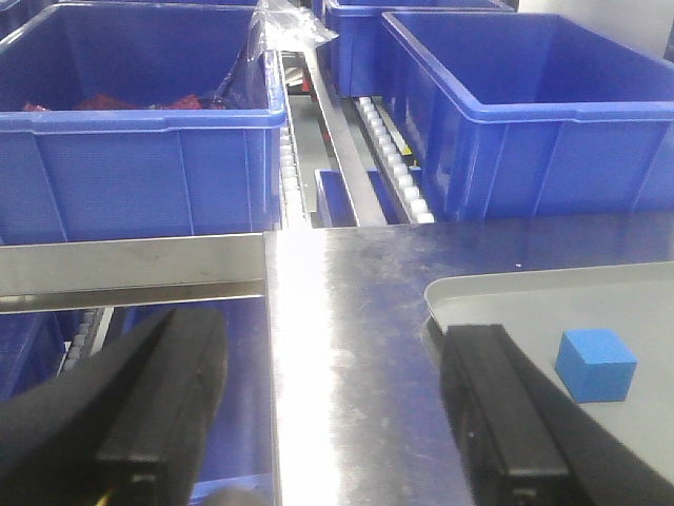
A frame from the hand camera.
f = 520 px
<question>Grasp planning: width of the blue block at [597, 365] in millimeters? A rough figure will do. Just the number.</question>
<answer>53</answer>
